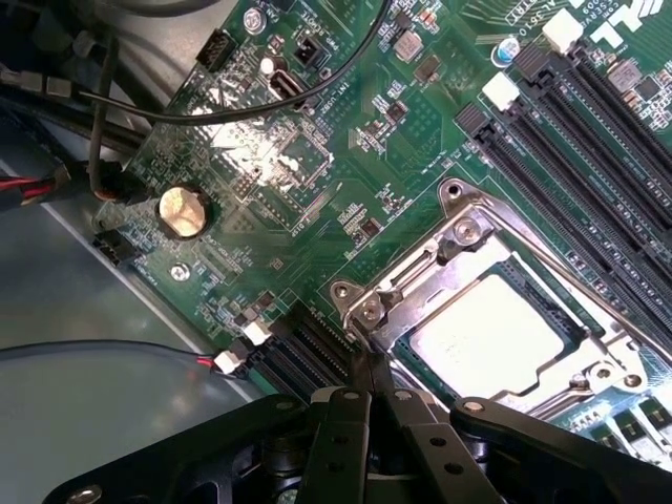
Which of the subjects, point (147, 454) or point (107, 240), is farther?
point (107, 240)

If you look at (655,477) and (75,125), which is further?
(75,125)

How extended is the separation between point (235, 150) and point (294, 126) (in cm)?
2.5

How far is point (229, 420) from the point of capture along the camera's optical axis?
97 mm

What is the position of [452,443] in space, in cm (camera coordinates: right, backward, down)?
(2.4, -8.6, 3.9)

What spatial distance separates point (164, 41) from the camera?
163 millimetres

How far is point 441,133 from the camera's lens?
138mm

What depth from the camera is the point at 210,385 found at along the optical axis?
173 millimetres

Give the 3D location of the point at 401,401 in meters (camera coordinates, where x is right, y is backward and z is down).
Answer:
(0.018, -0.110, 0.039)

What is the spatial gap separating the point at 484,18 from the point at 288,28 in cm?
6.3

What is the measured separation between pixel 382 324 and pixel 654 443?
111 millimetres

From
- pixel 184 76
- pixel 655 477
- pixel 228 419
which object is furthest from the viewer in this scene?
pixel 184 76

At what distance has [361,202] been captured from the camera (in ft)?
0.497

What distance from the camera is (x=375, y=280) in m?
0.159

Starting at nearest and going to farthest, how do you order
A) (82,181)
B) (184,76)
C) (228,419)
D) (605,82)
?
(228,419), (605,82), (82,181), (184,76)

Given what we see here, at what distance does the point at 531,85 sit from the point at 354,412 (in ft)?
0.333

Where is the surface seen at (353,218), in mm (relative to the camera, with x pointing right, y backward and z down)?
(7, -154, -14)

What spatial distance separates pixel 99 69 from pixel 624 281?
219 mm

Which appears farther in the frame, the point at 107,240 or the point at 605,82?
the point at 107,240

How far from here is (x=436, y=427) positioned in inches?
3.68

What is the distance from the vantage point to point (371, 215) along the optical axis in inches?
5.99

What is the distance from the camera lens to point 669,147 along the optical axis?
0.124 meters

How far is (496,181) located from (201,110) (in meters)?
0.110
